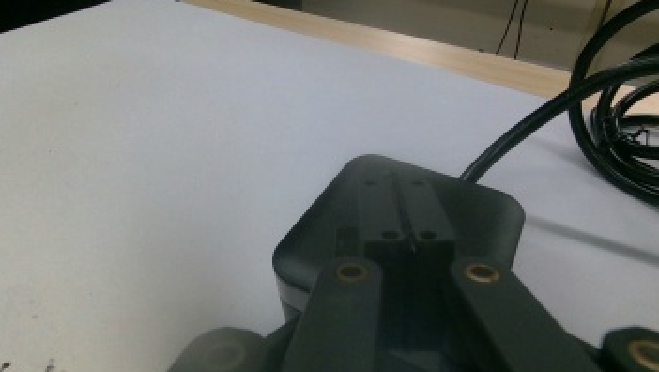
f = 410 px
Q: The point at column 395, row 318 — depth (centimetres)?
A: 7.8
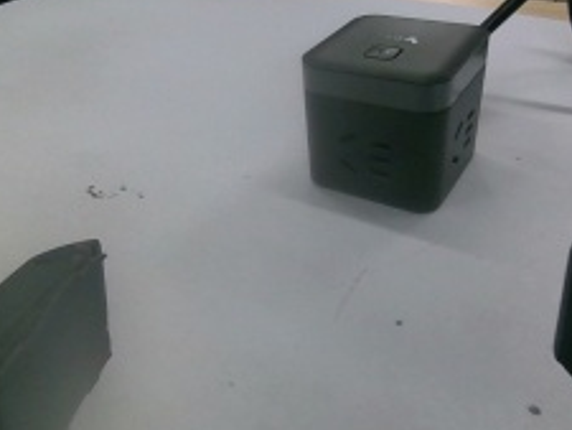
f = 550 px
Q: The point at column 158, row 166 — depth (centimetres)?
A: 26.9
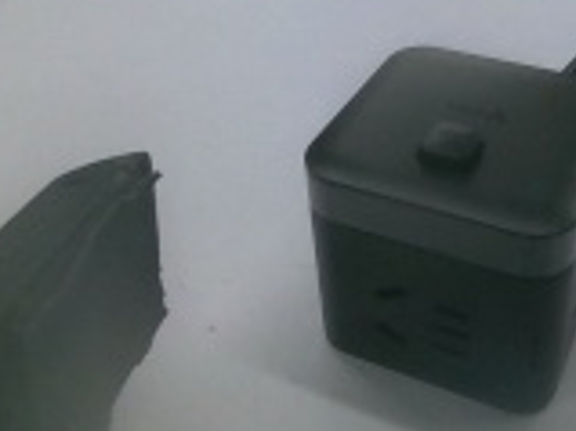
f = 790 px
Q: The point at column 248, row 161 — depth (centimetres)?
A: 26.3
